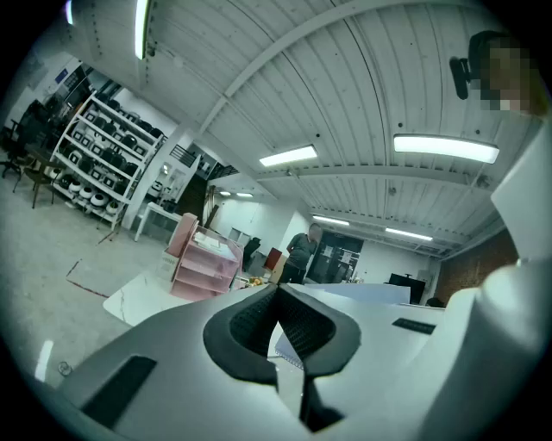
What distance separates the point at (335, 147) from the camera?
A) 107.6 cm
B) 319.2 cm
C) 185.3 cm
C
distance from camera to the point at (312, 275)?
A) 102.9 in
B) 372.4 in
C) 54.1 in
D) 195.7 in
D
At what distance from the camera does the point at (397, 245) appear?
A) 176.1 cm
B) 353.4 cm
B
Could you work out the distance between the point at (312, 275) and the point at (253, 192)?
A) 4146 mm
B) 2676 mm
A
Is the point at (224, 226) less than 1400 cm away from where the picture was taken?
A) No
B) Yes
B
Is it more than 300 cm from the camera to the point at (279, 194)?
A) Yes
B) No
A
